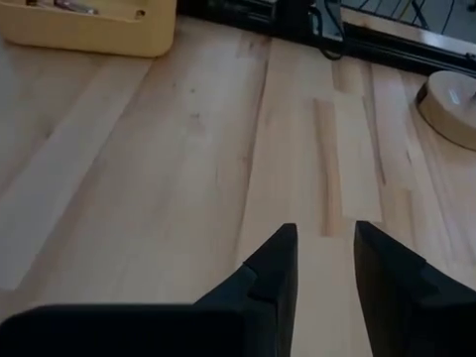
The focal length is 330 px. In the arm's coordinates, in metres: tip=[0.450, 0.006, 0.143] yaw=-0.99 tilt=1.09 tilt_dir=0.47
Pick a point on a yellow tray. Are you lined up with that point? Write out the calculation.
Yellow tray: pixel (129, 30)
Spot straight below the gripper: (255, 349)
Offset right in the image ≈ -0.165 m
Offset up in the image ≈ 0.295 m
Image right, in the arm's axes = (cos(yaw), sin(yaw)) = (cos(-0.99), sin(-0.99)) = (0.549, -0.836)
Image up, in the arm's axes = (-sin(yaw), cos(yaw)) = (0.836, 0.549)
Move = offset right × image right + offset up × image up = -0.165 × (0.549, -0.836) + 0.295 × (0.836, 0.549) = (0.156, 0.300) m
New position = tip + move = (0.450, 0.006) + (0.156, 0.300) = (0.606, 0.306) m
Length of the move = √(0.156² + 0.300²) = 0.338 m
Lined up (within 0.02 m)? 0.338 ≥ 0.02, so no
